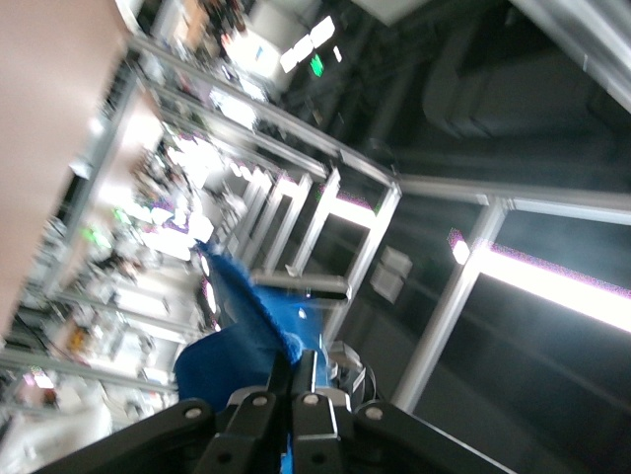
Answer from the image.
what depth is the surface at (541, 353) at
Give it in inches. 78.5 in
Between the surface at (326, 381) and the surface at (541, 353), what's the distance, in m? 2.216 m
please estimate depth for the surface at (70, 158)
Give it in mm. 1130 mm
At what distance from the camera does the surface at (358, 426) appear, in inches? 4.2 in
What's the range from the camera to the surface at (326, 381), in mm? 185 mm
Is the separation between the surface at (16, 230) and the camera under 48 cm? no
